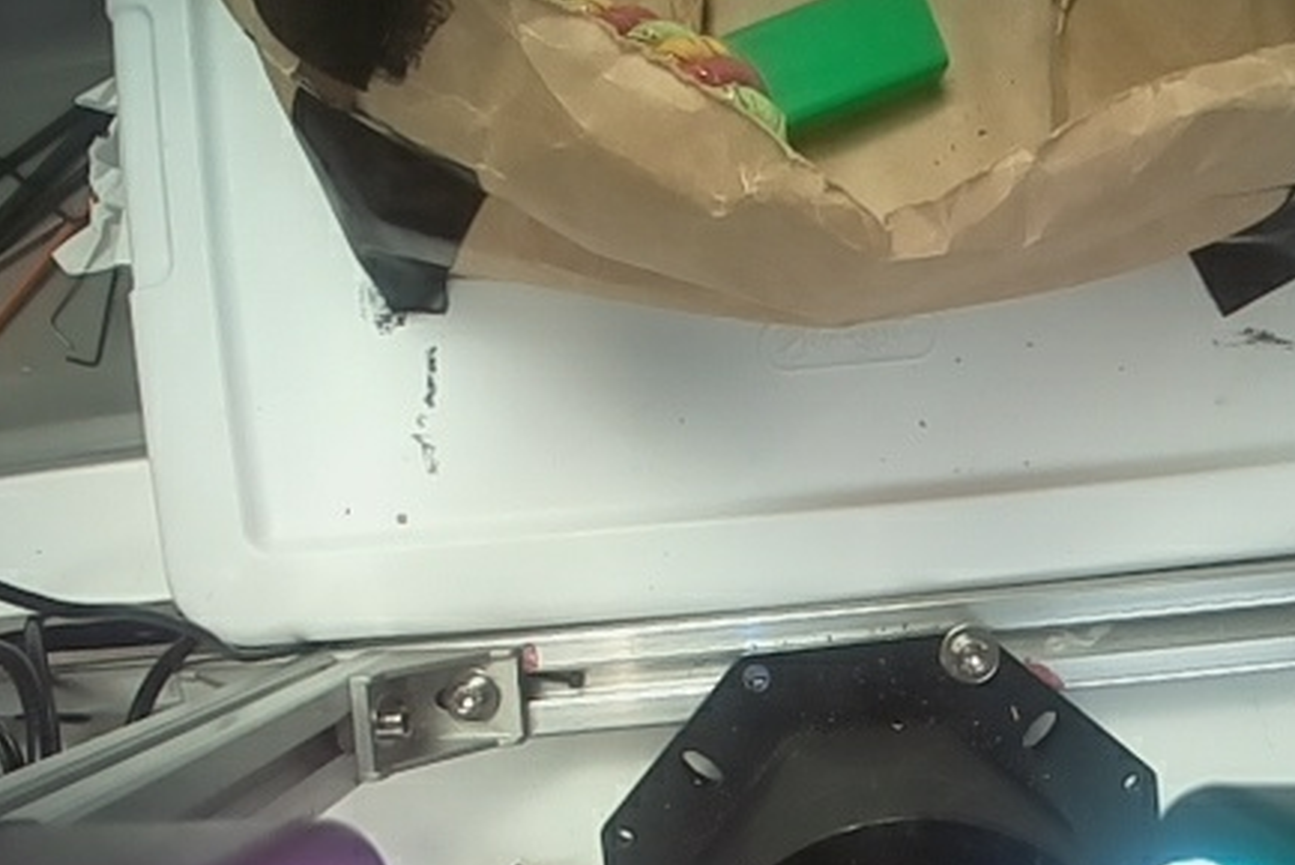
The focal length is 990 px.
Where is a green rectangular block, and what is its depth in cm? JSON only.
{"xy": [853, 49], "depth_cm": 26.3}
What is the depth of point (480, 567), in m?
0.286
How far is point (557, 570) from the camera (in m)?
0.286
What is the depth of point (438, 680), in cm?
27.7
